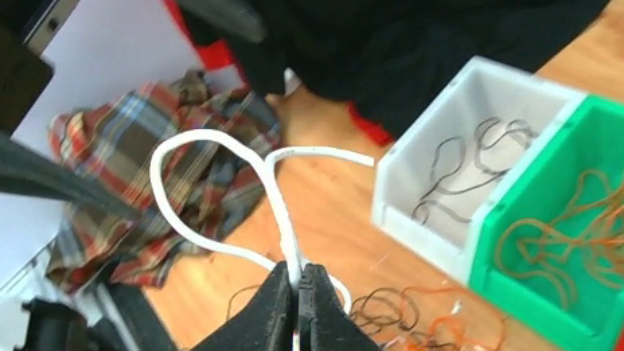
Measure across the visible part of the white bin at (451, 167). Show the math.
True size ≈ 18.7 cm
Opposite edges: (407, 247), (519, 70)
Apparent size = sqrt((519 - 407)^2 + (247 - 70)^2) = 209 px
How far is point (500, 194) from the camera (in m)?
0.454
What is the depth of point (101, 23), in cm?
72.4
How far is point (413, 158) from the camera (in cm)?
54.1
